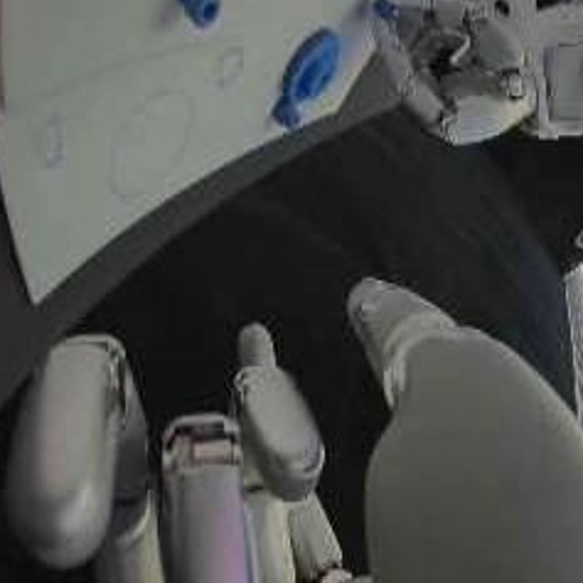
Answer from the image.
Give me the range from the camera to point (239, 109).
10.0 inches from the camera.
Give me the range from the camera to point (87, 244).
7.8 inches from the camera.
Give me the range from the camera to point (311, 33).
9.7 inches from the camera.
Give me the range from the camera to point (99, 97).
5.5 inches from the camera.
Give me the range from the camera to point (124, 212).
8.5 inches from the camera.
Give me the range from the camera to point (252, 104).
10.4 inches from the camera.
